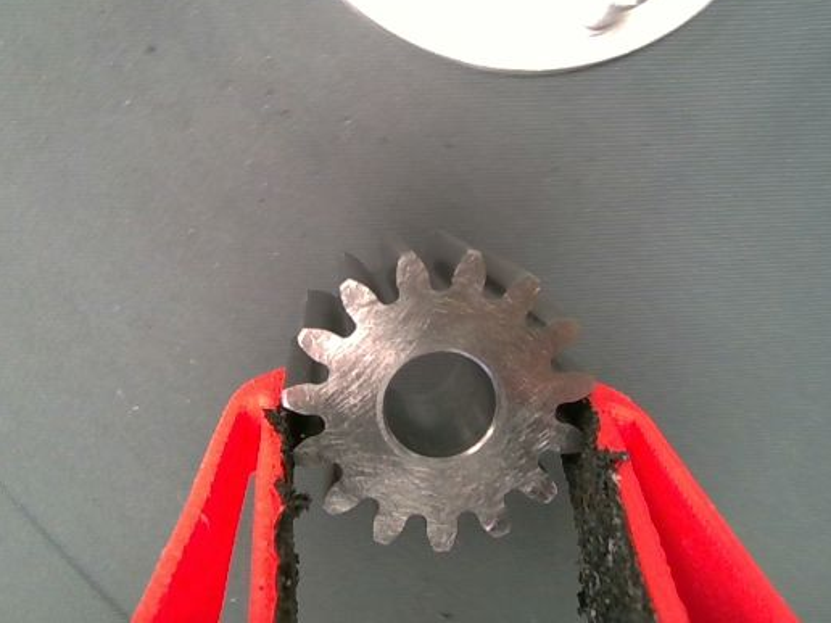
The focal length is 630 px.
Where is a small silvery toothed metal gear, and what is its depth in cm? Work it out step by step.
Position in the image: (442, 393)
Endpoints: (404, 526), (475, 250)
Apparent size = √((475 - 404)² + (526 - 250)²) = 285 px
Physical size ≈ 4.0 cm
Depth = focal length · physical size / apparent size = 630 · 4.0 / 285 = 8.8 cm
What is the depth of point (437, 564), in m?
0.179
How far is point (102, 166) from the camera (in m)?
0.163
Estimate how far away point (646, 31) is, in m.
0.161
